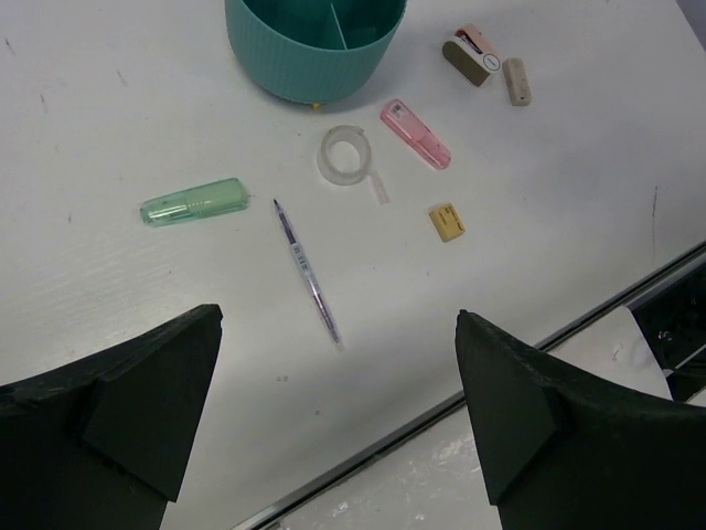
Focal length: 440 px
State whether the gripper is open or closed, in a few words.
The gripper is open.
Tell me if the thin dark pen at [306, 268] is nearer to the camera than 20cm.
Nope.
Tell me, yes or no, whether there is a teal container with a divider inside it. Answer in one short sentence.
Yes, there is a teal container with a divider inside it.
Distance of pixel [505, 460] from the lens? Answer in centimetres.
9.8cm.
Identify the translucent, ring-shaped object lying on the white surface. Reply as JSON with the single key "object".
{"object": "roll of clear tape"}
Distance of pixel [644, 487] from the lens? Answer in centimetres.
5.6cm.
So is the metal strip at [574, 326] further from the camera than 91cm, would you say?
Nope.
